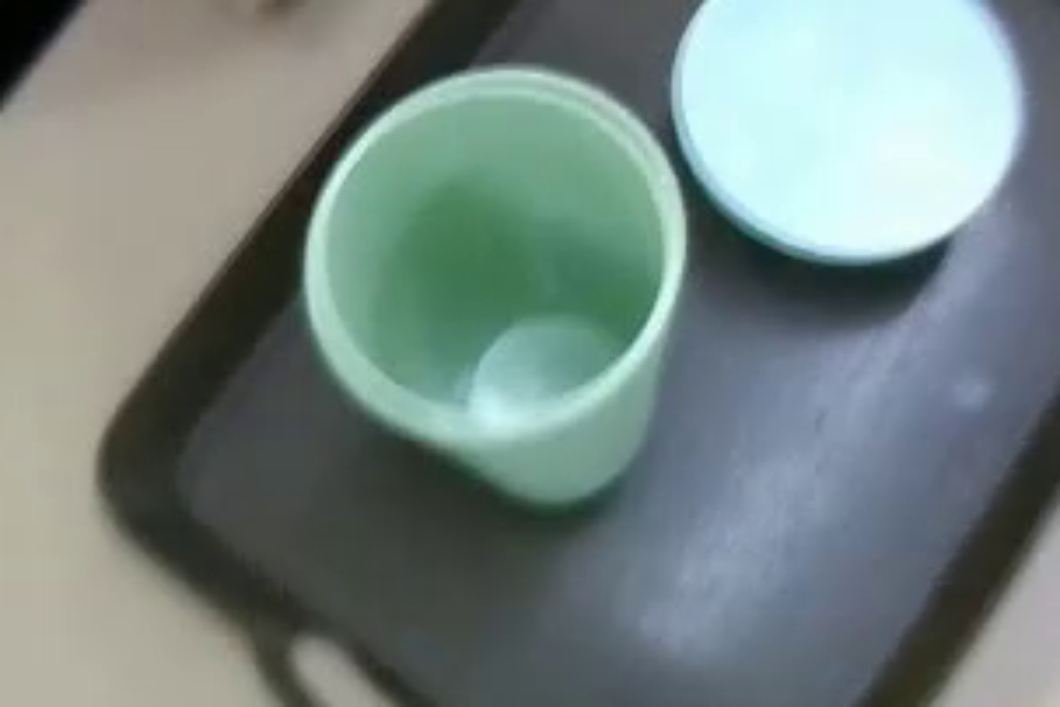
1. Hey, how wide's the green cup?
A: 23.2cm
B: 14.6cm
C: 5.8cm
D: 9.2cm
D
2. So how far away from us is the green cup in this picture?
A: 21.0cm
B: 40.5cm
B
